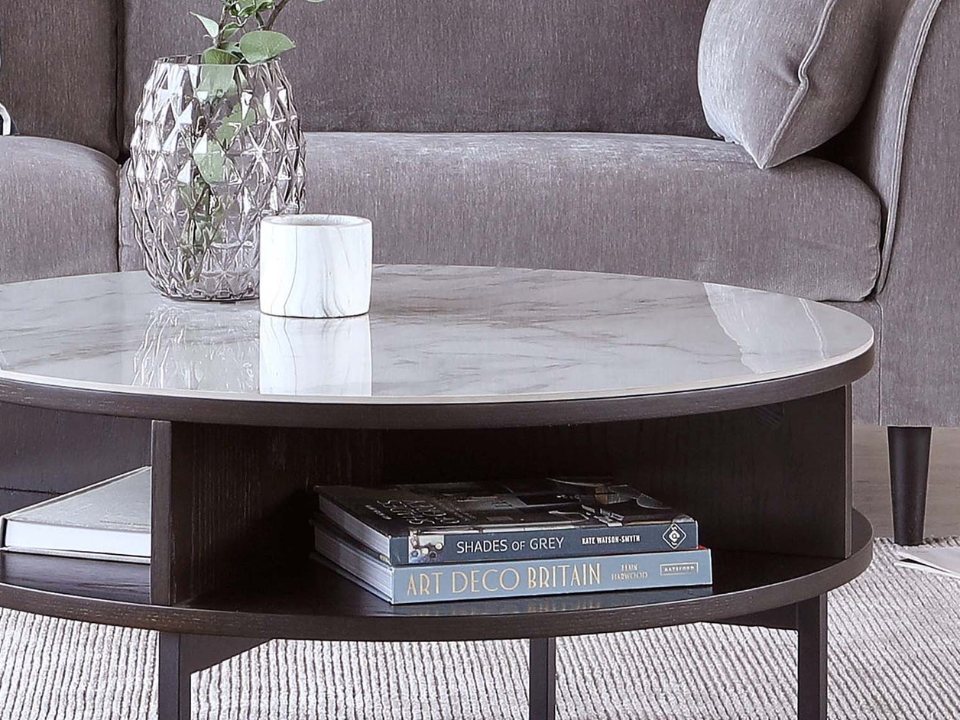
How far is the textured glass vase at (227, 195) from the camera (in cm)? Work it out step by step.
Edges: (197, 57), (197, 301)
Actual size ≈ 21.0 cm
Size in pixels = 301 - 57 = 244 px
Focal length ≈ 4310 px
Distance from the camera = focal length · actual size / size in pixels = 4310 · 21.0 / 244 = 370.9 cm
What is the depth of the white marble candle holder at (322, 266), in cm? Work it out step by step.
Edges: (259, 266), (371, 266)
Actual size ≈ 9.4 cm
Size in pixels = 371 - 259 = 112 px
Distance from the camera = focal length · actual size / size in pixels = 4310 · 9.4 / 112 = 361.7 cm
